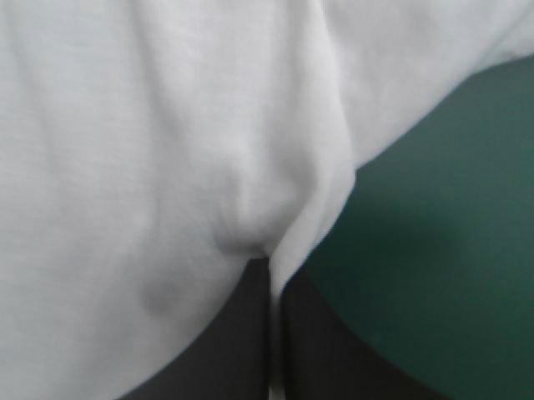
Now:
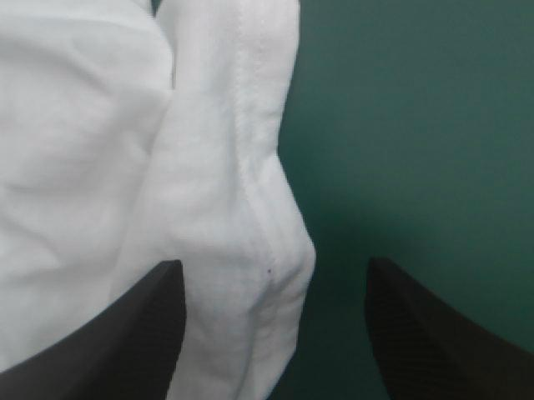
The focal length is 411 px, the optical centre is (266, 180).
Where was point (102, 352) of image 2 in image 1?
on the gripper
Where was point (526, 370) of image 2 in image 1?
on the gripper
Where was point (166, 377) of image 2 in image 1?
on the gripper
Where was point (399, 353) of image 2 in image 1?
on the gripper
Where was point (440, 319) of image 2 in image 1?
on the gripper
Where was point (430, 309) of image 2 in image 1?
on the gripper
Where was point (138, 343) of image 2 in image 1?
on the gripper
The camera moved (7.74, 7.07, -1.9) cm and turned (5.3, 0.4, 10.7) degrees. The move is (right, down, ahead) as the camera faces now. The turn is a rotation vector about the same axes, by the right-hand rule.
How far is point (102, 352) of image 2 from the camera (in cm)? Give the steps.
Same point in image 1: it moves with the camera, so can't triangulate
Depth ≈ 7.4 cm
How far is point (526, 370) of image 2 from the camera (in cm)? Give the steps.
Same point in image 1: it moves with the camera, so can't triangulate
Depth ≈ 6.6 cm
